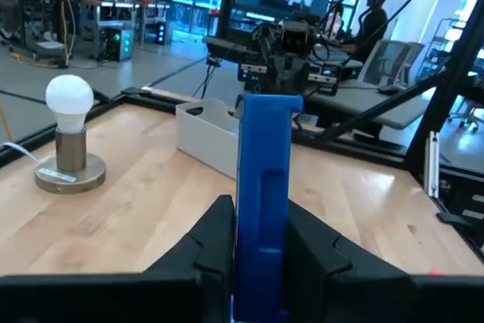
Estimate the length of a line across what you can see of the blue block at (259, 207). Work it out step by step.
Real span ~ 1.3 cm
Edge pixels: (237, 206), (287, 209)
Apparent span = sqrt((287 - 237)**2 + (209 - 206)**2) = 50 px
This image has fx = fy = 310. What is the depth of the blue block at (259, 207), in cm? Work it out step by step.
Distance = focal length * real span / apparent span = 310 * 1.3 / 50 = 8.1 cm
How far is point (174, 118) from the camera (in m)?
0.782
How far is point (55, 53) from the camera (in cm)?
436.4
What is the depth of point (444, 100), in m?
0.669
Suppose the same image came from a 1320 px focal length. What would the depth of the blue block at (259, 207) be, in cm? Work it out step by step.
Distance = focal length * real span / apparent span = 1320 * 1.3 / 50 = 34.3 cm
